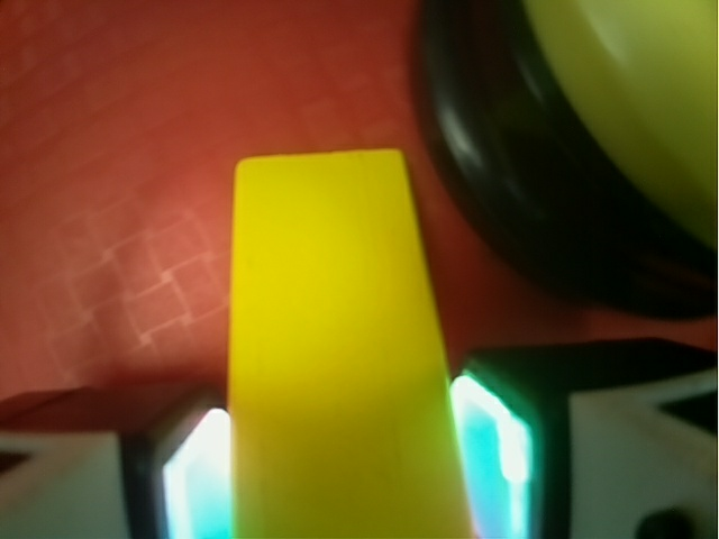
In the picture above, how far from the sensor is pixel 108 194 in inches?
2.60

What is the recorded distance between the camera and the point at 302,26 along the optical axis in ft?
0.21

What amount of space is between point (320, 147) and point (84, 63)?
1.87 inches

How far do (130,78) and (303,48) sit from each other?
3.2cm

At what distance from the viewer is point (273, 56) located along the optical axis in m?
0.07

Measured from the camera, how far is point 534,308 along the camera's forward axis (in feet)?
0.22

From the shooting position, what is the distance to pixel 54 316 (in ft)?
0.22

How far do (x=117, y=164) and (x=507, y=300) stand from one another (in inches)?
2.99

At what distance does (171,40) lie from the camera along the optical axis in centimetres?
6.5

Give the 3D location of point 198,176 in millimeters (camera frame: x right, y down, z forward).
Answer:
(-26, -18, 67)

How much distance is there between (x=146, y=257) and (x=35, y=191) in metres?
0.03

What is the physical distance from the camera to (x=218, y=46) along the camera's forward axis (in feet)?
0.22

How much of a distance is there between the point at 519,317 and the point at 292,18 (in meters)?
0.07

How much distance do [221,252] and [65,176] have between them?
3.3 cm

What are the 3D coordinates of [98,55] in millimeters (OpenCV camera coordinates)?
(-45, -41, 64)

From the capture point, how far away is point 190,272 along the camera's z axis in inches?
2.62

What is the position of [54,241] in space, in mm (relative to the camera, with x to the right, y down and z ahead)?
(-54, -6, 66)

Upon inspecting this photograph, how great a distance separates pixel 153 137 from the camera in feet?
0.22
